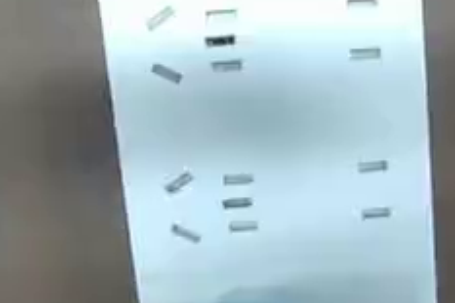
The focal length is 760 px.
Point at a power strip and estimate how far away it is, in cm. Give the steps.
Position in the image: (272, 55)
Edge pixels: (107, 67), (421, 50)
Span in the image = √((421 - 107)² + (67 - 50)²) = 314 px
Physical span ≈ 8.0 cm
Depth = focal length · physical span / span in the image = 760 · 8.0 / 314 = 19.4 cm
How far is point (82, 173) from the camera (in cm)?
21.3
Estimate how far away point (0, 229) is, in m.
0.214
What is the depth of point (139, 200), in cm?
19.7
